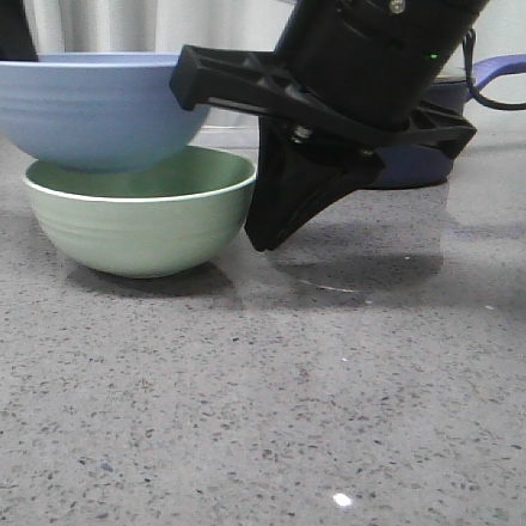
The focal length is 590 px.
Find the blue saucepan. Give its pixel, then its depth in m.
(410, 164), 0.488 m
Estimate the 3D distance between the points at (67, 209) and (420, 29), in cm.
17.0
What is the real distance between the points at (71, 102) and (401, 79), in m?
0.141
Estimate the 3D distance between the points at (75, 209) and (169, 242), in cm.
4.8
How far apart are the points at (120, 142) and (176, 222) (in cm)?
4.7
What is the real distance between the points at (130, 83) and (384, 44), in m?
0.109
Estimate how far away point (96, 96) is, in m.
0.264
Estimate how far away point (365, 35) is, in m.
0.227
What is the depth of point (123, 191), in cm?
39.8
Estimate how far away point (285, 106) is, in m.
0.234
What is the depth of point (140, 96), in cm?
27.0
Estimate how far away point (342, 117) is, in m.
0.244
